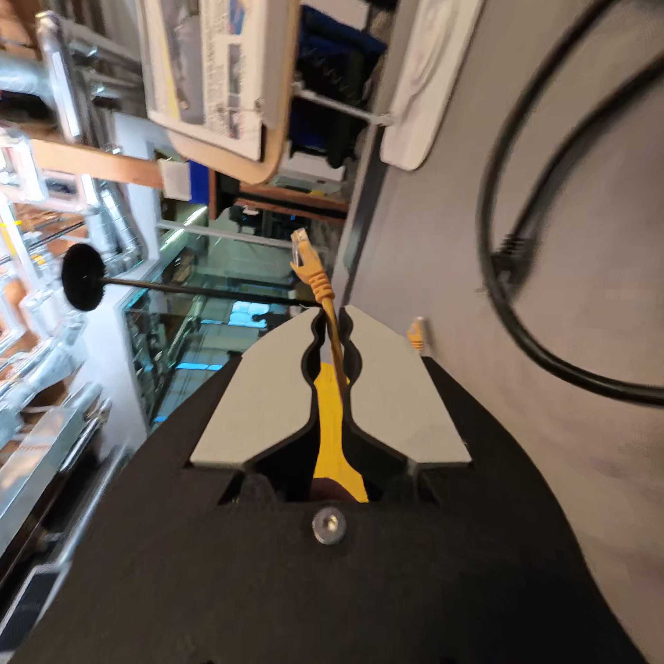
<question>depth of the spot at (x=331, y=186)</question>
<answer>approx. 12.9 ft</answer>
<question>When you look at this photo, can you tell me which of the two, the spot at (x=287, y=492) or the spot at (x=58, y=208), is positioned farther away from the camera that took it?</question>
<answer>the spot at (x=58, y=208)</answer>
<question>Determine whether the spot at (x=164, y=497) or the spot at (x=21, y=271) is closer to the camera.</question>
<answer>the spot at (x=164, y=497)</answer>
